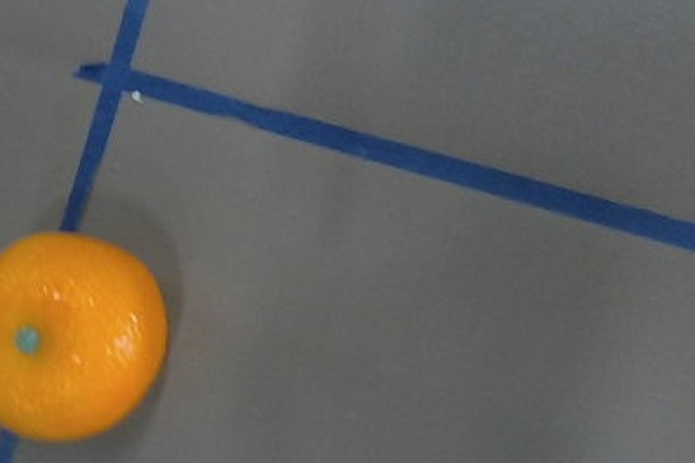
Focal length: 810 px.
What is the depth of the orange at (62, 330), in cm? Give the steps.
Physical span: about 7.5 cm
Edge pixels: (62, 234), (62, 439)
Span in the image = 439 - 234 = 205 px
Depth = focal length * physical span / span in the image = 810 * 7.5 / 205 = 29.6 cm
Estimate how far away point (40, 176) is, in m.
0.35
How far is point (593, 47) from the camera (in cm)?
30.6
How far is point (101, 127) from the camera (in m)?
0.34
